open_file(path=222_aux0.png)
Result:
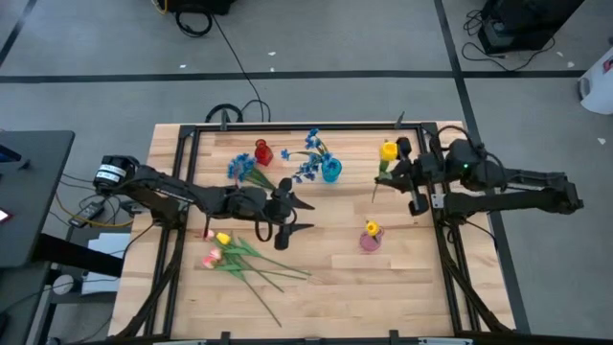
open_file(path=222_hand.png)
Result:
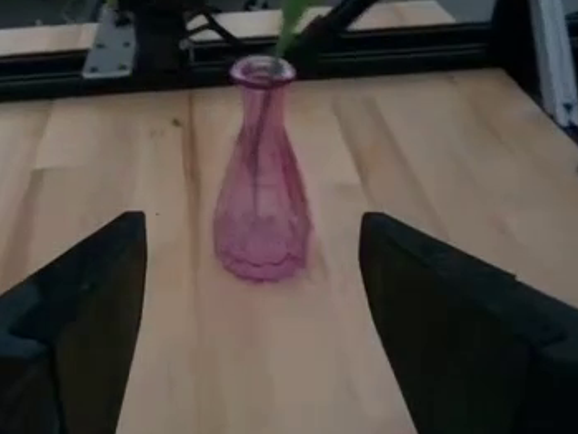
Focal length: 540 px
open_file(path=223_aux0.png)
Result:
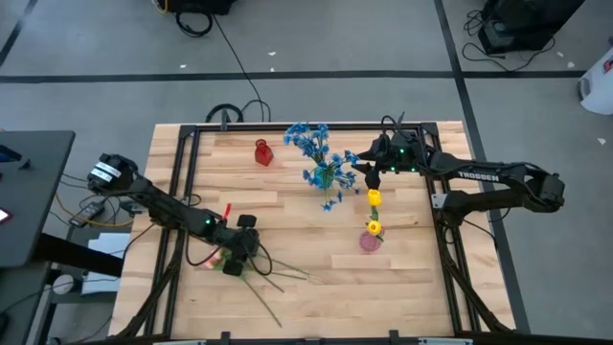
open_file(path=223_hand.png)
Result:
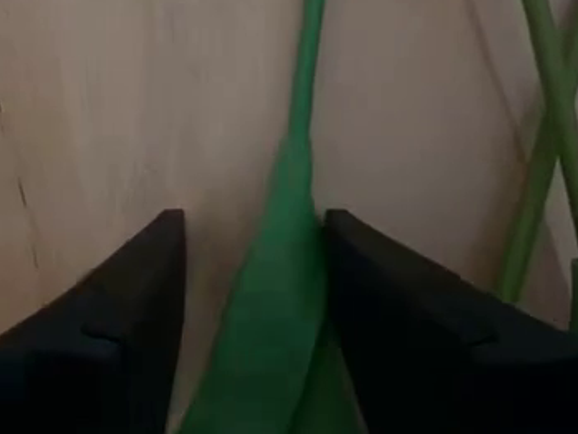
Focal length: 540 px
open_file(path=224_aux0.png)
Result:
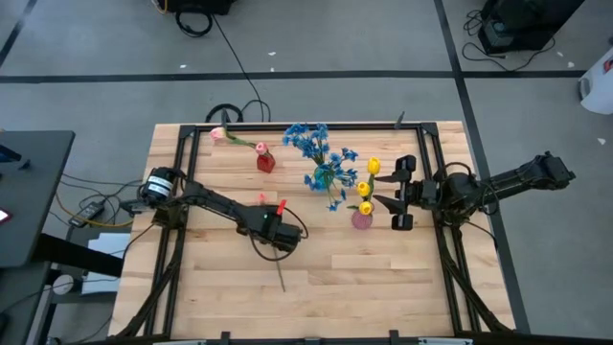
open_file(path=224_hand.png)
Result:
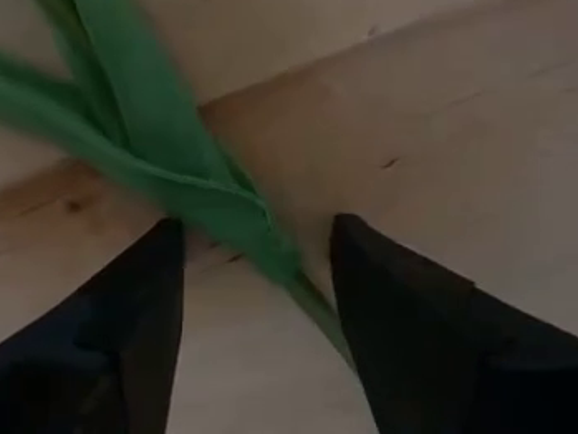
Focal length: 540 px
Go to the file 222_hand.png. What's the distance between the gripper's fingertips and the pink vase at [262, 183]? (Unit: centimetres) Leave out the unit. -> 21.3
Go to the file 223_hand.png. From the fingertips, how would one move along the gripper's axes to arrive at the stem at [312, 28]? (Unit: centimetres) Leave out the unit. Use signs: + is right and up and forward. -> 1.0, 4.1, 1.2
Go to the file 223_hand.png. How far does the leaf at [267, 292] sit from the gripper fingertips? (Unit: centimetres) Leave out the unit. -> 1.4
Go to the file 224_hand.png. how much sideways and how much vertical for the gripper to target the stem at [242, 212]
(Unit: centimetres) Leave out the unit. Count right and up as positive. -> -0.4, 0.7
